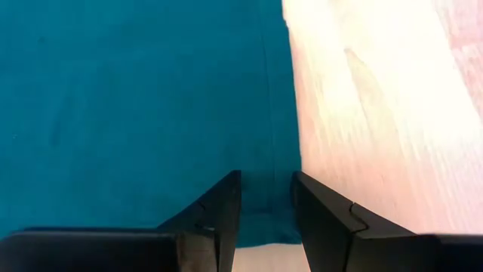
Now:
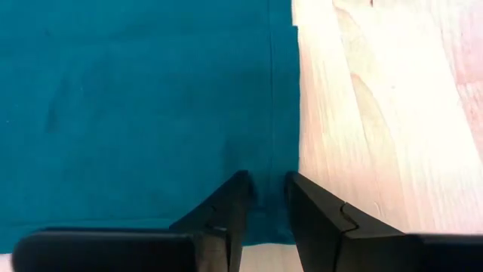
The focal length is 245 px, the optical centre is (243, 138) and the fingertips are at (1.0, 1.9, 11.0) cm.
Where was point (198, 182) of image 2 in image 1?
[196, 185]
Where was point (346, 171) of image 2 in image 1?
[350, 166]
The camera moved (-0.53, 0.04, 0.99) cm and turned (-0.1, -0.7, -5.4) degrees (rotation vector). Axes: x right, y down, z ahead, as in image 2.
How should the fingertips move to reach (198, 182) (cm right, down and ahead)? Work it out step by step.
Same point in image 1: (196, 185)
Lens distortion: small
Without the rotation = (196, 185) rotated by (0.1, 0.7, 5.4) degrees = (195, 180)
Shift in x = 195 - 198 = -3 px, too small to triangulate
Estimated depth ≈ 10.6 cm
Right of the camera = (x - centre x) × depth / focal length = (198 - 243) × 10.6 / 245 = -1.9 cm
Down from the camera = (y - centre y) × depth / focal length = (182 - 138) × 10.6 / 245 = 1.9 cm
From the fingertips = (right, down, depth) - fingertips = (-1.9, 1.9, 10.6) - (1.0, 1.9, 11.0) = (-2.9, 0.0, -0.4) cm
Is that point where the fingertips would close? maybe
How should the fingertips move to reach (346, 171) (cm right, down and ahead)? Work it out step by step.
Same point in image 1: (350, 166)
Lens distortion: small
Without the rotation = (350, 166) rotated by (0.1, 0.7, 5.4) degrees = (350, 176)
Shift in y = 176 - 171 = 5 px, too small to triangulate
Estimated depth ≈ 10.1 cm
Right of the camera = (x - centre x) × depth / focal length = (346 - 243) × 10.1 / 245 = 4.2 cm
Down from the camera = (y - centre y) × depth / focal length = (171 - 138) × 10.1 / 245 = 1.4 cm
From the fingertips = (right, down, depth) - fingertips = (4.2, 1.4, 10.1) - (1.0, 1.9, 11.0) = (3.2, -0.5, -0.9) cm
Is that point where the fingertips would close? maybe
